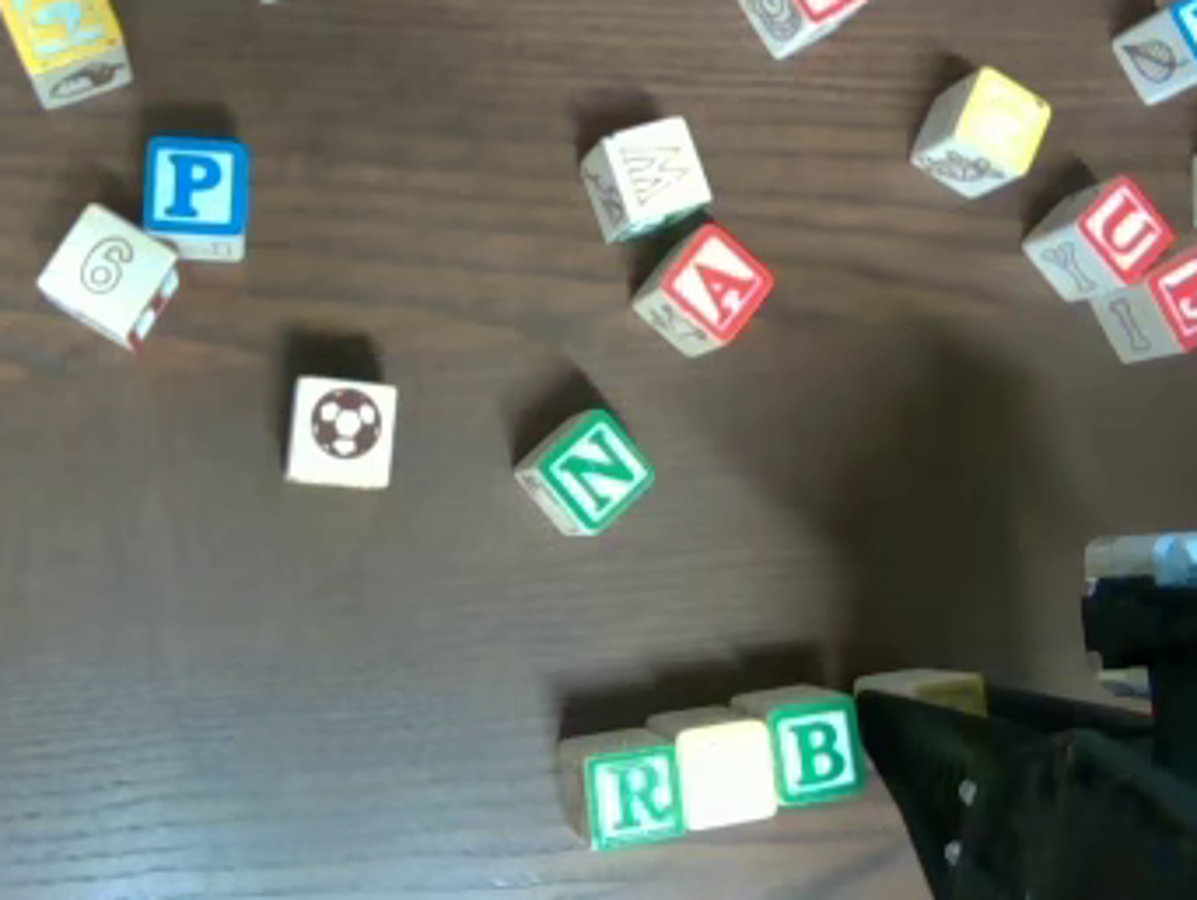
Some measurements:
Does the red-lettered cube at (712, 285) have a width larger than 0.05 metres?
(A) Yes
(B) No
Answer: (B)
Is the breadth of the green-edged cube at (586, 471) smaller than 0.01 metres?
(A) No
(B) Yes
Answer: (A)
Determine the distance from the red-lettered cube at (712, 285) to the green-edged cube at (586, 471).
(A) 0.074 metres
(B) 0.255 metres
(C) 0.169 metres
(D) 0.112 metres
Answer: (A)
